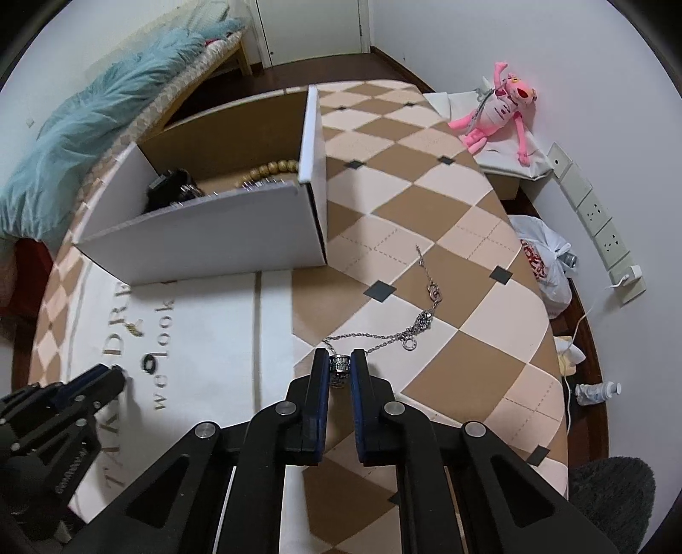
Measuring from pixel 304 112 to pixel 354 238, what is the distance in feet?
0.367

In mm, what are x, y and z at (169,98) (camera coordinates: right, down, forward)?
(-551, -624, 545)

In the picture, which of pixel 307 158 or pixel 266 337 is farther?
pixel 266 337

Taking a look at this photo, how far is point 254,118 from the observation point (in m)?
0.171

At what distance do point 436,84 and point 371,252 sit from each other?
4.410 feet

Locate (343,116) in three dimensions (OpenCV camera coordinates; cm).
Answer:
(0.5, -19.5, 24.9)

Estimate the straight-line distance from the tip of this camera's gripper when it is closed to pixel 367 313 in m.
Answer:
0.035

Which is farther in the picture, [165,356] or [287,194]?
[165,356]

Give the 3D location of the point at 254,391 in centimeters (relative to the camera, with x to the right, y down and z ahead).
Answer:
(-4.8, 5.8, 13.6)

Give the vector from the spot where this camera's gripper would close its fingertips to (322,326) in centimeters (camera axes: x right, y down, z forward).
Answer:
(-1.1, -1.6, 2.0)

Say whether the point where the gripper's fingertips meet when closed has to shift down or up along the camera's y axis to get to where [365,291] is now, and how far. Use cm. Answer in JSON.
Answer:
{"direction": "up", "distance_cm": 3.6}

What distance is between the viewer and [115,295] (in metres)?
0.174

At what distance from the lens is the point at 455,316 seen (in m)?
0.144

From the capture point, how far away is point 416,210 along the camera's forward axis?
0.180 meters

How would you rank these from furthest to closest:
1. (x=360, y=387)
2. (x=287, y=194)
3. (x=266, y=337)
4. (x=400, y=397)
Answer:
(x=266, y=337)
(x=400, y=397)
(x=287, y=194)
(x=360, y=387)

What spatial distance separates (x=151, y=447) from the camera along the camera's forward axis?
0.120 meters

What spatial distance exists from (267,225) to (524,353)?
16.5 cm

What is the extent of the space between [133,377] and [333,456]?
152 mm

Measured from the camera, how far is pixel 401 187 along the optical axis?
0.627 feet

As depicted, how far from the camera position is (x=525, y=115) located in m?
0.482

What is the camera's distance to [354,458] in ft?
0.382

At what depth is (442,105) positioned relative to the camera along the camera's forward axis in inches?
26.59

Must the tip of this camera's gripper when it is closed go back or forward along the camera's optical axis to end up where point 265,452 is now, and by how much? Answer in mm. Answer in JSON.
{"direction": "back", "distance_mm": 76}

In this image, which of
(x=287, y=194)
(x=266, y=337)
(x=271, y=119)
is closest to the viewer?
(x=287, y=194)

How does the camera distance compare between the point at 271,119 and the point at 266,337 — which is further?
the point at 271,119

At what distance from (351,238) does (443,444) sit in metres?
0.139

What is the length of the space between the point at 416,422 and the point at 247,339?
0.114m
